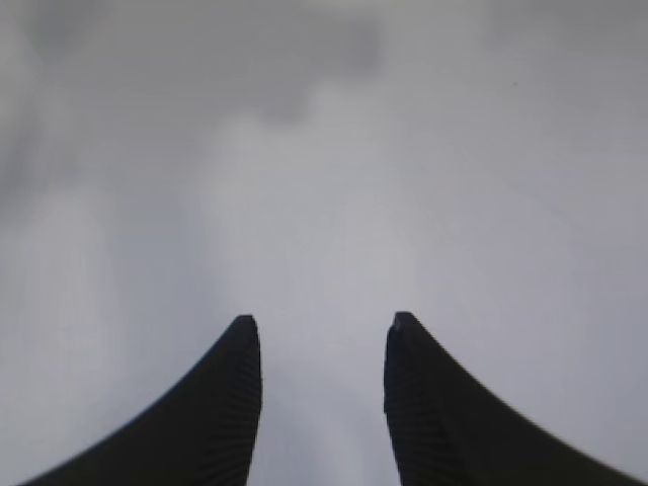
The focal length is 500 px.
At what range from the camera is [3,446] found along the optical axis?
0.286 m

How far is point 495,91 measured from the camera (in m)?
0.253

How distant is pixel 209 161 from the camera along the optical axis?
25.5cm

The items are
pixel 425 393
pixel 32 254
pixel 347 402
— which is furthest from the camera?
pixel 347 402

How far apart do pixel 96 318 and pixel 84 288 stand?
1.8 cm

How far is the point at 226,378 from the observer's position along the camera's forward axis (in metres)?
0.088

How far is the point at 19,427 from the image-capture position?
0.930 feet

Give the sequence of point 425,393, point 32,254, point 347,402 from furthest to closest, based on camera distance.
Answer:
point 347,402
point 32,254
point 425,393

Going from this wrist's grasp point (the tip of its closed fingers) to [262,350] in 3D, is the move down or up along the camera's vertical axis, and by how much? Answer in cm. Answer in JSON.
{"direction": "down", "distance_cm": 4.6}

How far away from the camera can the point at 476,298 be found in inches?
10.91

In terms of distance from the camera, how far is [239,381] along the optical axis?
93 mm

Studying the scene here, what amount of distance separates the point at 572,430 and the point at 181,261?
249 millimetres

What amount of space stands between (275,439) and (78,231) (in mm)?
161

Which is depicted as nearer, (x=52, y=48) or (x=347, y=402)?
(x=52, y=48)

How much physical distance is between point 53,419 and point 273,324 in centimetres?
13.7

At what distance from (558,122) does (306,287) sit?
0.517 feet

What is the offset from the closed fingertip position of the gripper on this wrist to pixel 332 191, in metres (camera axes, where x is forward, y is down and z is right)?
(0.140, -0.042, 0.005)

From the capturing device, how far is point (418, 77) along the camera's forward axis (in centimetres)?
25.0

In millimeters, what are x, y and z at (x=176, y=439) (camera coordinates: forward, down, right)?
(70, 30, -21)

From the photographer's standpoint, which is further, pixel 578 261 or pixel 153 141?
pixel 578 261

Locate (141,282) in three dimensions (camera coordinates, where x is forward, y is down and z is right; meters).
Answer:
(0.268, 0.032, -0.099)

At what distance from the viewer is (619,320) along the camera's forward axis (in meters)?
0.284

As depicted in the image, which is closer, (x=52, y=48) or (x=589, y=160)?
(x=52, y=48)

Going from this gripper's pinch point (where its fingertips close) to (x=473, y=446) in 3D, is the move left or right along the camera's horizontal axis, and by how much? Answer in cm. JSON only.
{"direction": "right", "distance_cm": 2.1}

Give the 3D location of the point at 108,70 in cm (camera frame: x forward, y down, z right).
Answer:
(24.4, -7.5, -10.6)

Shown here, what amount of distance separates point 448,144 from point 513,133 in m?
0.034

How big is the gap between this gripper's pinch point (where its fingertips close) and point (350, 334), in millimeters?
163
